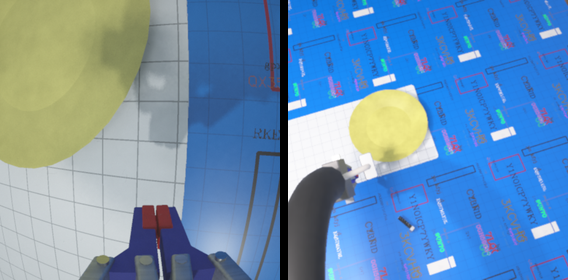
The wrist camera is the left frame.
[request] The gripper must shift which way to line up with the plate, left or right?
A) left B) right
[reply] A) left
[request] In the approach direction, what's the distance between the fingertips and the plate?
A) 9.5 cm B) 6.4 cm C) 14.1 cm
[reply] A) 9.5 cm
